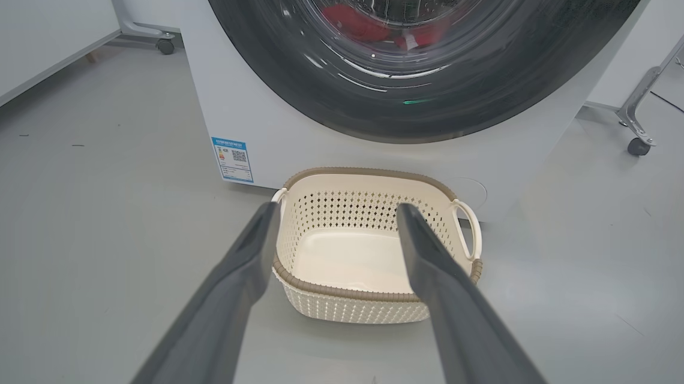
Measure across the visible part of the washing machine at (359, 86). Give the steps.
True size ≈ 59.6 cm
Endpoints: (195, 86), (593, 86)
Size in the image = 593 - 195 = 398 px
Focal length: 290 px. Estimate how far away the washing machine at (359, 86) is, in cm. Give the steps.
Distance = focal length × true size / size in the image = 290 × 59.6 / 398 = 43.4 cm
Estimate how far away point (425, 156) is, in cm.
51.5
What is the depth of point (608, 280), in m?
0.580
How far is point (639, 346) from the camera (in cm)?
48.4
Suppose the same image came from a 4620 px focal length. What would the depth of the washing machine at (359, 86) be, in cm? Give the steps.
Distance = focal length × true size / size in the image = 4620 × 59.6 / 398 = 691.8 cm
